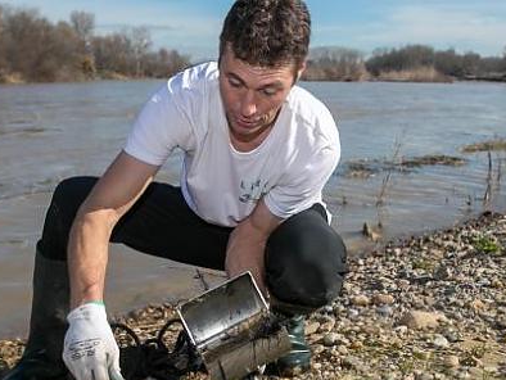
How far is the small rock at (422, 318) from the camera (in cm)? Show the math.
Endpoints: (402, 315), (445, 319)
Physical span ≈ 19.7 cm
Span in pixels = √((445 − 402)² + (319 − 315)²) = 43 px
Focal length ≈ 780 px
Distance from the camera = focal length × physical span ÷ span in pixels = 780 × 19.7 ÷ 43 = 357.3 cm
